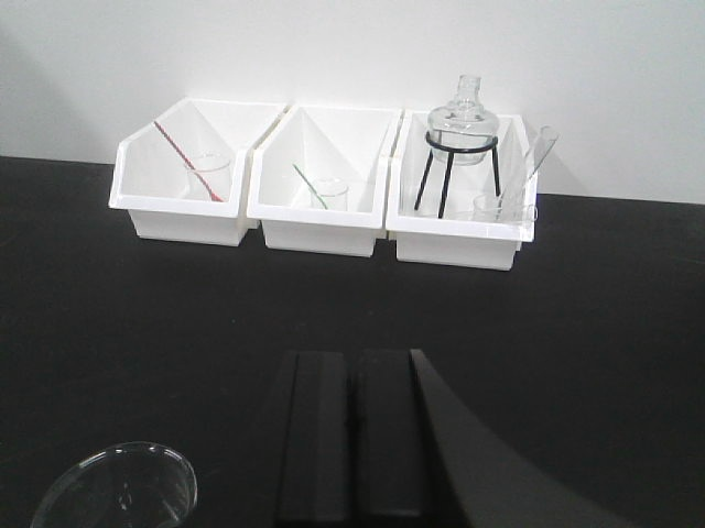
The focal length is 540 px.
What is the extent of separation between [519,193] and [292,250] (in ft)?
0.854

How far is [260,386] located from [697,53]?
2.036 ft

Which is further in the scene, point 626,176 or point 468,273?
point 626,176

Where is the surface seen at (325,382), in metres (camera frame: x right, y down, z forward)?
(-0.005, 0.026, 0.106)

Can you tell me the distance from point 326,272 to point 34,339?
0.285 m

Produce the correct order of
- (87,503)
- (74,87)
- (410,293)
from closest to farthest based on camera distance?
(87,503), (410,293), (74,87)

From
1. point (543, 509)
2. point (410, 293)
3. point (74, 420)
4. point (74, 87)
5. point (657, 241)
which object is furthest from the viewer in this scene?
point (74, 87)

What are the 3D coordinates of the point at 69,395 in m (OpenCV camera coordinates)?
(-0.228, 0.121, 0.444)

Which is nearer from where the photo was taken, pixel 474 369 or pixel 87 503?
pixel 87 503

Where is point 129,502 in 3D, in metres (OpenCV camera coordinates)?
(-0.119, 0.137, 0.293)

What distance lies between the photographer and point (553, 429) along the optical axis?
41.8 centimetres

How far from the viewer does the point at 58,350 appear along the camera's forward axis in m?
0.490

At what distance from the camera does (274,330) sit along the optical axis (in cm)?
51.5

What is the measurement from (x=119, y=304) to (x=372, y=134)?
1.283 feet

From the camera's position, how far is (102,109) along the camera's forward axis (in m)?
0.800

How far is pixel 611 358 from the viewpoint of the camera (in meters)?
0.485

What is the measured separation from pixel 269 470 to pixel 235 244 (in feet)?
1.895

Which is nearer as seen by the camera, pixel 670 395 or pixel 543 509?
pixel 543 509

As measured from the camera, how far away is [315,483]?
0.254ft

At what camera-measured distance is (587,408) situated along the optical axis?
17.17 inches

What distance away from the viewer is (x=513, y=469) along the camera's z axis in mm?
75

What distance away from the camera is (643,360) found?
0.482 meters

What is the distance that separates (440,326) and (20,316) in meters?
0.406
